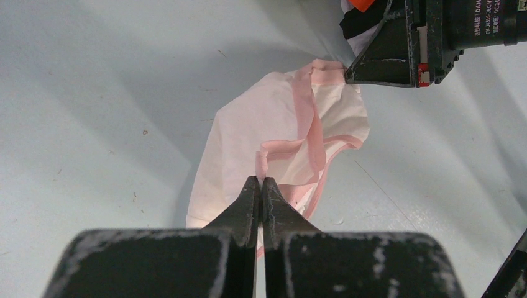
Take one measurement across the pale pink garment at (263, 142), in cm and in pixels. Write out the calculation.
Physical size ≈ 17.5 cm
Edges: (205, 148), (367, 134)
Size in the image = √((367 − 205)² + (148 − 134)²) = 163 px
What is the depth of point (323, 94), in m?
0.282
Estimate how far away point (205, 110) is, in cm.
25.7
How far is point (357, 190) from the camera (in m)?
0.307
